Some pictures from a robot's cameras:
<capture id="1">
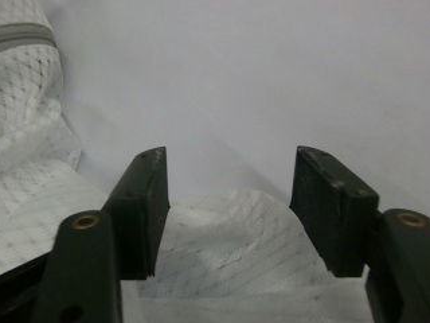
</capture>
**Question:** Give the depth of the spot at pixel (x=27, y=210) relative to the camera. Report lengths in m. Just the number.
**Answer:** 0.134

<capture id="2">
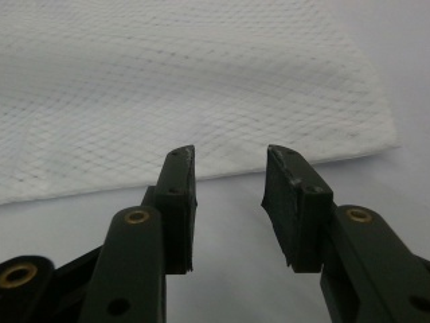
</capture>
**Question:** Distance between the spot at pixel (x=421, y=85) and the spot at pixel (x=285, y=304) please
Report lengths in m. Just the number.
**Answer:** 0.126

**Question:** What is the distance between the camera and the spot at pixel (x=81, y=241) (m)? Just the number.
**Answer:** 0.144

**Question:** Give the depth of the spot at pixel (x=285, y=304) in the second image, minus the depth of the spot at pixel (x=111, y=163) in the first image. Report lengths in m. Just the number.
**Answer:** -0.045

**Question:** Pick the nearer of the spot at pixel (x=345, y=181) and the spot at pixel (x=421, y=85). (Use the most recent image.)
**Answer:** spot at pixel (x=345, y=181)

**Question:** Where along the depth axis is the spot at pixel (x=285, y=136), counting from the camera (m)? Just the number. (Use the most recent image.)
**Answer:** 0.145

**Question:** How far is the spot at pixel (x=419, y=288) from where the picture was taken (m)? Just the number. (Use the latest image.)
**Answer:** 0.050

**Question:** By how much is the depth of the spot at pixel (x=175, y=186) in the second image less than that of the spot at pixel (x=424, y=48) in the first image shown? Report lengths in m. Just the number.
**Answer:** 0.085

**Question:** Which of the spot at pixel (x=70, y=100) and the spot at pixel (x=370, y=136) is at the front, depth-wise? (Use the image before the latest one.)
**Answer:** spot at pixel (x=370, y=136)

